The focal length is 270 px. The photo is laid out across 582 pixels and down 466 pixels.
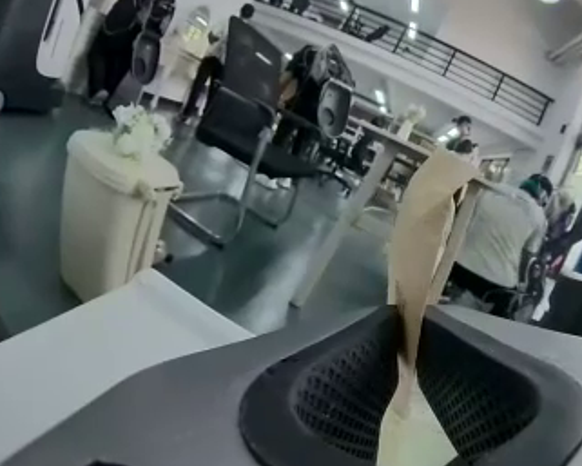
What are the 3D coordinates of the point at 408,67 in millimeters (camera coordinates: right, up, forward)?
(2163, 3286, 4424)

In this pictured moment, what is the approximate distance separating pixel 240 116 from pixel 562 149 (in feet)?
17.437

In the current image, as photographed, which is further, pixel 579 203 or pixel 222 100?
pixel 579 203

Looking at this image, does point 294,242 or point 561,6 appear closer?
point 294,242

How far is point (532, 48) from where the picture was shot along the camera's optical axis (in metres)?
3.183

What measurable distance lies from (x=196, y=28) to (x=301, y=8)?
10.219 ft

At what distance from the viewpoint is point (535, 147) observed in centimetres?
387.8

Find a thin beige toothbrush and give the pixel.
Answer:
(426,229)

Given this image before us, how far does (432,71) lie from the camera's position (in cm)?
425.6

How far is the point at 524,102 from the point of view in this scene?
3.713 metres

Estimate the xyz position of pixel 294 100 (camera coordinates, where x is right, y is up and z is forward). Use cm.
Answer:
(-2.0, 104.0, 207.2)

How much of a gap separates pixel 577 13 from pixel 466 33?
275.0 cm

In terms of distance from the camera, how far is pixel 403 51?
4441 millimetres

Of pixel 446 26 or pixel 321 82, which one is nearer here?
pixel 321 82

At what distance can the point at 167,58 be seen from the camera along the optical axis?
3154 millimetres

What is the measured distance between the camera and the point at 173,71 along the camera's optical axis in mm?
3352

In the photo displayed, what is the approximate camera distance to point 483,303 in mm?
1186

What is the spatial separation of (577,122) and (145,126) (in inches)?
235.08
